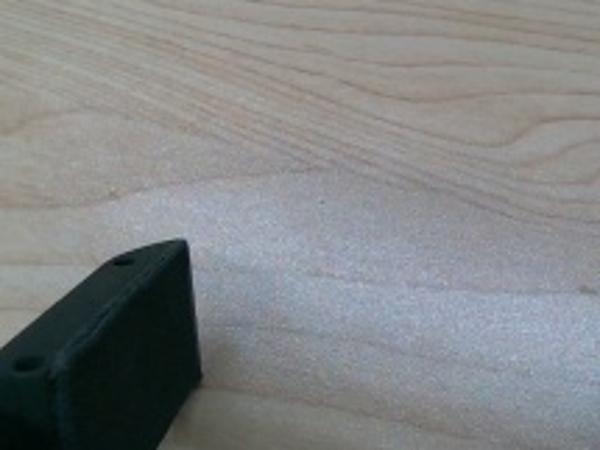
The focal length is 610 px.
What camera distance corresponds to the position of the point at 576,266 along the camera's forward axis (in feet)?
0.34

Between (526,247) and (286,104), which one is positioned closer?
(526,247)

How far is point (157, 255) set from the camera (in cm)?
8.3

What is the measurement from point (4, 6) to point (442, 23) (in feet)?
0.34

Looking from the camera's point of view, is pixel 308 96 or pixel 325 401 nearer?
pixel 325 401

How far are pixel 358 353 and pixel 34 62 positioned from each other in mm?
98

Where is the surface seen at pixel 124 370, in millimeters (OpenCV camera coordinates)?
(-19, 16, 71)

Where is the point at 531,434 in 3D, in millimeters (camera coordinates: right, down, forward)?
(36, 33, 91)

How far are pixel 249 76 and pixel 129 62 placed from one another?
2.7cm

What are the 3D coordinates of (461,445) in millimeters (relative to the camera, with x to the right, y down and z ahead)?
(25, 34, 92)

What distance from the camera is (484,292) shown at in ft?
0.34

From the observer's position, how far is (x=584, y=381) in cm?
9.3

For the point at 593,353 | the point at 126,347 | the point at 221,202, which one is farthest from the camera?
the point at 221,202

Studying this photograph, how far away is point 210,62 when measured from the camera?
0.452ft

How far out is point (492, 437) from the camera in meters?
0.09

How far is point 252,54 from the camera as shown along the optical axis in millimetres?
138

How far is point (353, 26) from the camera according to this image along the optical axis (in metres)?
0.14

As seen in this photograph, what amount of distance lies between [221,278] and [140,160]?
3.2 centimetres

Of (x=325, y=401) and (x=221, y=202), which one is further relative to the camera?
(x=221, y=202)

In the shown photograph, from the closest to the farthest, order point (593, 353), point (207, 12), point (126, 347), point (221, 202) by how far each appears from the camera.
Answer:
point (126, 347) → point (593, 353) → point (221, 202) → point (207, 12)

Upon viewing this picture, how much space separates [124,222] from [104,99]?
0.104 feet

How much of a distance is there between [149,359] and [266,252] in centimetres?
4.0

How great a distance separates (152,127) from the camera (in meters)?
0.13
